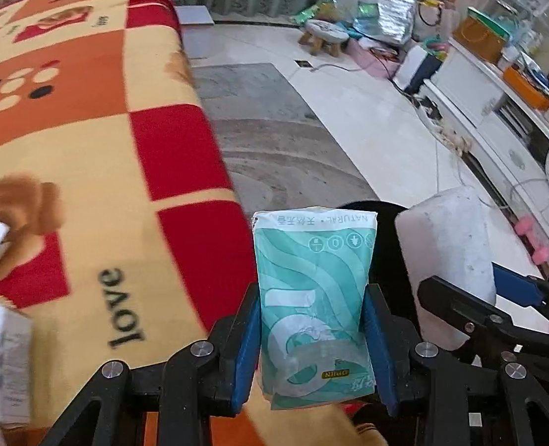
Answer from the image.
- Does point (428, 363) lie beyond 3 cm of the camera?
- Yes
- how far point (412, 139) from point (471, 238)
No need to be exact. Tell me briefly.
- The actual distance between point (412, 139) and point (471, 238) is close to 133 cm.
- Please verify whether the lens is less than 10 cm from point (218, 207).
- No
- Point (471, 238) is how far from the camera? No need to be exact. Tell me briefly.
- Along the camera's viewing axis, point (471, 238) is 14 cm out.
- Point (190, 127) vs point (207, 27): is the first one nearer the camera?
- Yes
